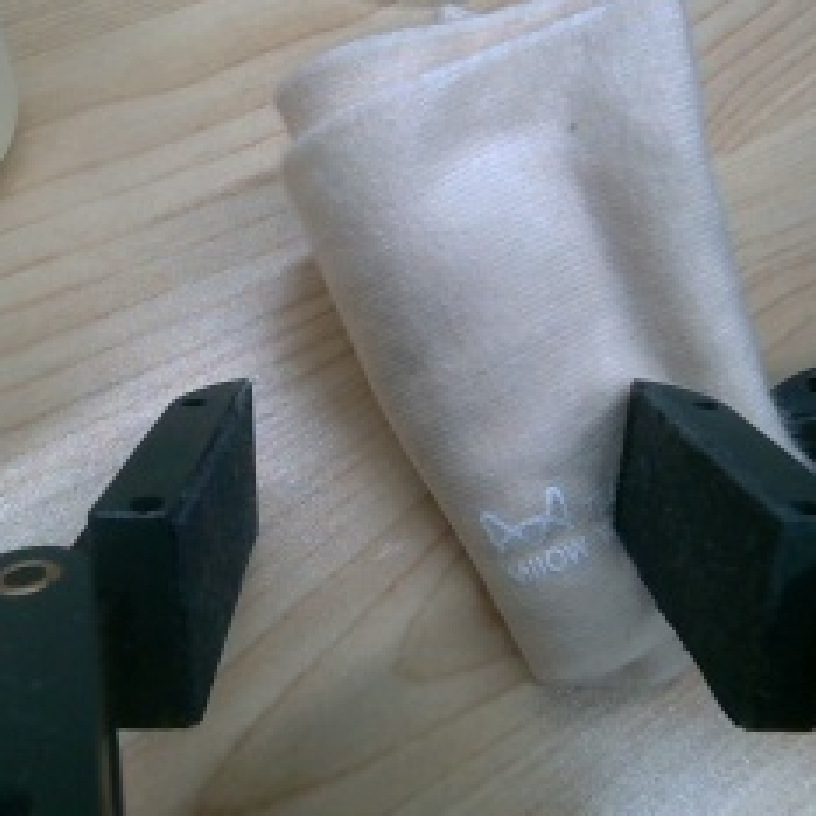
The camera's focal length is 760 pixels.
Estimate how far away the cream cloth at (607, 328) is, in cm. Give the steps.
Actual span ≈ 5.1 cm
Endpoints: (371, 384), (739, 297)
Apparent span = √((739 − 371)² + (384 − 297)²) = 378 px
Depth = focal length × actual span / apparent span = 760 × 5.1 / 378 = 10.3 cm
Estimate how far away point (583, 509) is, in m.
0.097
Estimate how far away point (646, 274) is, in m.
0.103
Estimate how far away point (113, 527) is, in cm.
6.7
